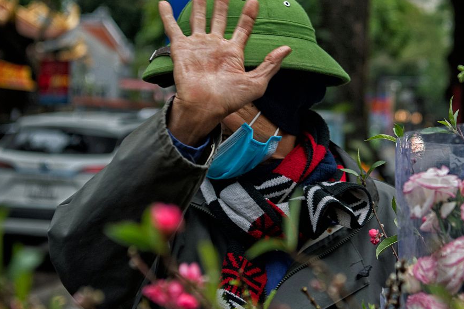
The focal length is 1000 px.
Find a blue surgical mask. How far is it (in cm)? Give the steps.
Location: (241, 153)
Edge pixels: (206, 176), (278, 129)
Size in the image = sqrt((278 - 206)**2 + (176 - 129)**2) = 86 px
Actual size ~ 13.8 cm
Depth = focal length * actual size / size in the image = 1000 * 13.8 / 86 = 160.5 cm
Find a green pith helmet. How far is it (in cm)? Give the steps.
Location: (263, 36)
Edge pixels: (156, 50), (314, 36)
Size in the image = sqrt((314 - 156)**2 + (50 - 36)**2) = 159 px
Actual size ~ 26.5 cm
Depth = focal length * actual size / size in the image = 1000 * 26.5 / 159 = 166.7 cm
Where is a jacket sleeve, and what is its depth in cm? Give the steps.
Location: (116, 203)
Edge pixels: (70, 293), (171, 99)
Size in the image = sqrt((171 - 70)**2 + (293 - 99)**2) = 219 px
Actual size ~ 30.6 cm
Depth = focal length * actual size / size in the image = 1000 * 30.6 / 219 = 139.7 cm
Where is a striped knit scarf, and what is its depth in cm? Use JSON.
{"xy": [266, 219], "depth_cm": 157.2}
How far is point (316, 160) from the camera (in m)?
1.670
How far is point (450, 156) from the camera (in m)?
1.109
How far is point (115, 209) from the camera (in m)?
1.389
